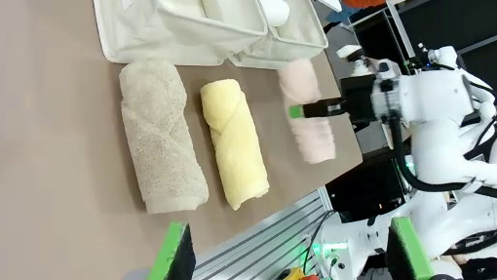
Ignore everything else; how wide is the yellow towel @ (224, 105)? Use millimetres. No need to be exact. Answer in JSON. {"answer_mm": 71}
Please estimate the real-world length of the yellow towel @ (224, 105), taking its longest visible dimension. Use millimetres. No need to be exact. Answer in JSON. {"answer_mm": 204}
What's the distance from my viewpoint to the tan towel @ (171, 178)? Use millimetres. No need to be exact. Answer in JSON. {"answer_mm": 422}
